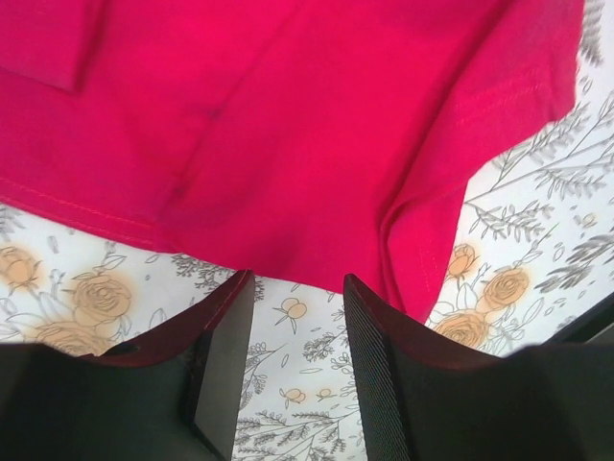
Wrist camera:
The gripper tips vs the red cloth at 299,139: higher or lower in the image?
lower
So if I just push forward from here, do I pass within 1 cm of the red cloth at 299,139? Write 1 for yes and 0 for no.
0
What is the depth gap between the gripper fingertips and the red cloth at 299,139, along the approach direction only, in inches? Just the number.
2.1
